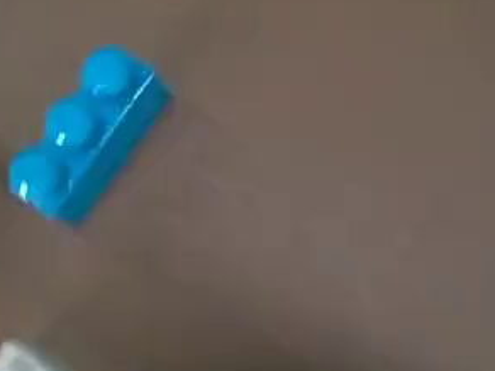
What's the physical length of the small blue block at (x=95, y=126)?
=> approx. 9.3 centimeters
